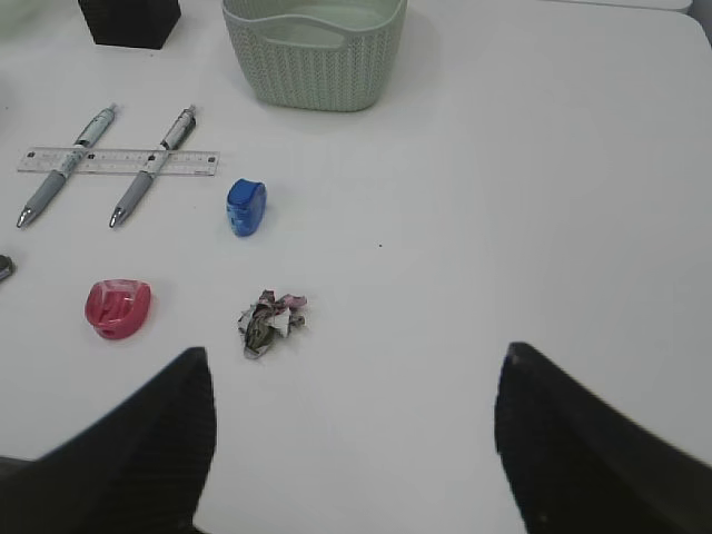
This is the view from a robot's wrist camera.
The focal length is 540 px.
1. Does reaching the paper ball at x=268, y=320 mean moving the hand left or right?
left
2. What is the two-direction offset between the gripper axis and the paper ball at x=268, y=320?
left: 0.052 m, down: 0.118 m
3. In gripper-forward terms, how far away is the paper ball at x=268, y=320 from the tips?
~0.205 m
